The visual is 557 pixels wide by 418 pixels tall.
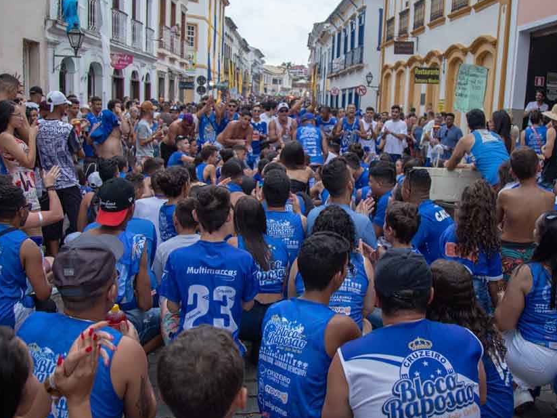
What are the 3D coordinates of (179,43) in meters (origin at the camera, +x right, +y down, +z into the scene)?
(-6.19, -10.39, 33.27)

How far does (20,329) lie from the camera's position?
89.3 inches

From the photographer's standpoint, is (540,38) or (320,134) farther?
(540,38)

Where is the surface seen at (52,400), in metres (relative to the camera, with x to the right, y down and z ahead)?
(-0.80, 0.67, 1.96)

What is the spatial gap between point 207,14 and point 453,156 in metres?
38.9

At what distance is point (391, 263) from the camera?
2.12m

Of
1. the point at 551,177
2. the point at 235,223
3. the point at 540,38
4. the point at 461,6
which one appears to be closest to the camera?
the point at 235,223

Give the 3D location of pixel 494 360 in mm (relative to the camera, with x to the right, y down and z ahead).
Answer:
(1086, 762, 2629)

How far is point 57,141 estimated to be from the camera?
6.28 metres

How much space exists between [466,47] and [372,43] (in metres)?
16.1

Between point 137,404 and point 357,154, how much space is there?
19.0 ft

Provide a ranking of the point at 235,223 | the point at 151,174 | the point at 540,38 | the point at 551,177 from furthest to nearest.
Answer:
the point at 540,38 → the point at 551,177 → the point at 151,174 → the point at 235,223

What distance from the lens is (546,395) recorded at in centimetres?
386

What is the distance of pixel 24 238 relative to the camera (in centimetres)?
338

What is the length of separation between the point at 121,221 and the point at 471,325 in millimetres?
2165

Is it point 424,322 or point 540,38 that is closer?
point 424,322

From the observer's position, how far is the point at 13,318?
347cm

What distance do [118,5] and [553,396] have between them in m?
20.3

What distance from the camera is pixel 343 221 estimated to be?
10.8 feet

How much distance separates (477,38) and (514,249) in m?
10.9

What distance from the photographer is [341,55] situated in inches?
1517

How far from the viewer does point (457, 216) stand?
381cm

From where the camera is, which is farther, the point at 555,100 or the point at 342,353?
the point at 555,100
